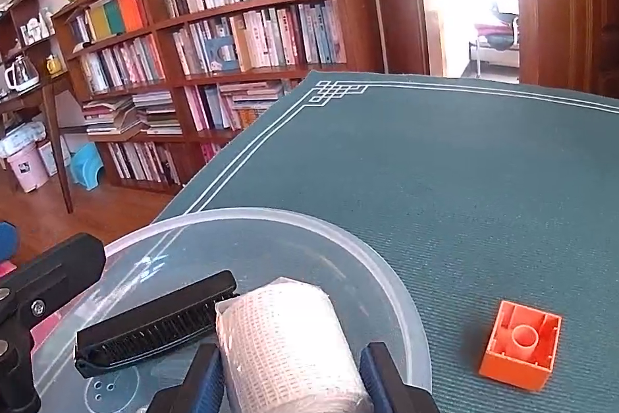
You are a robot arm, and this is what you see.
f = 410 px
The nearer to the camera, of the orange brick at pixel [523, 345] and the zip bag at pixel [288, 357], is the zip bag.
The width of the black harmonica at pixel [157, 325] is 2.9 centimeters.
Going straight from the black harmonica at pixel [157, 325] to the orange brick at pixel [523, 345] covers 17.6 centimeters.
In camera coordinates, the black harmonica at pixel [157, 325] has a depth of 19.6 centimeters.
